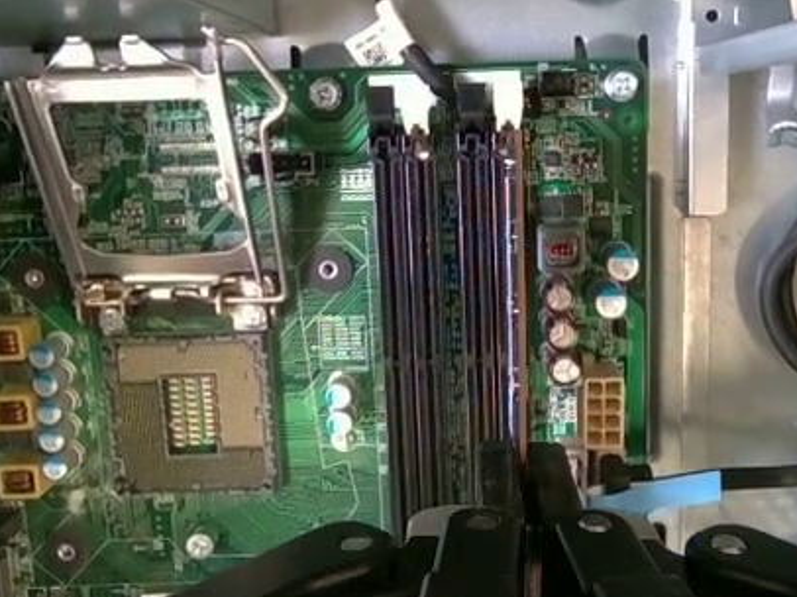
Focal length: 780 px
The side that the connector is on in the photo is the right.
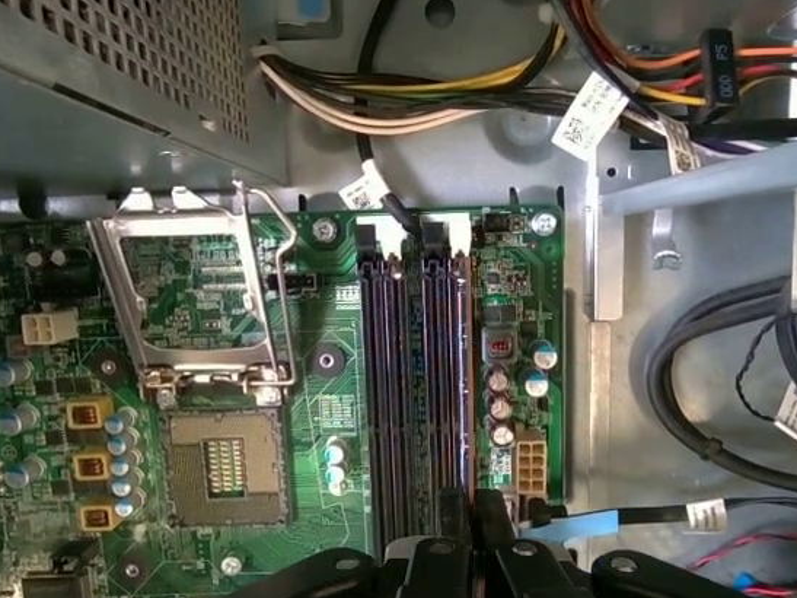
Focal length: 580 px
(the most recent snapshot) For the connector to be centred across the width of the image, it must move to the left.
